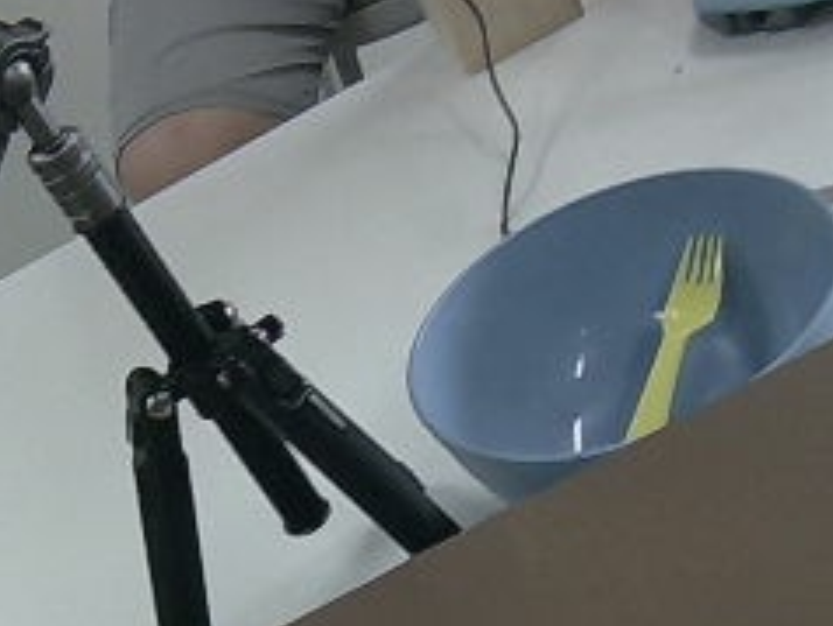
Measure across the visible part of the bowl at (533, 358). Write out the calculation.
Physical size ~ 19.2 cm
Opposite edges: (418, 415), (828, 210)
Size in the image = sqrt((828 - 418)**2 + (415 - 210)**2) = 458 px
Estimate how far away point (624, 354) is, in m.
0.759
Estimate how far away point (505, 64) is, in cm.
112.4
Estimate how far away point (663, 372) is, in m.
0.740
